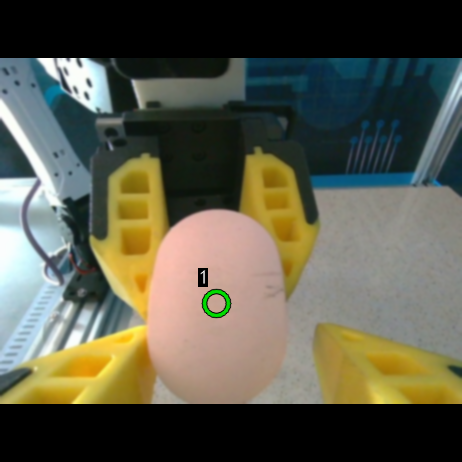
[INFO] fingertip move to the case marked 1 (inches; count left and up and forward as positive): (0.2, 0.8, -0.3)
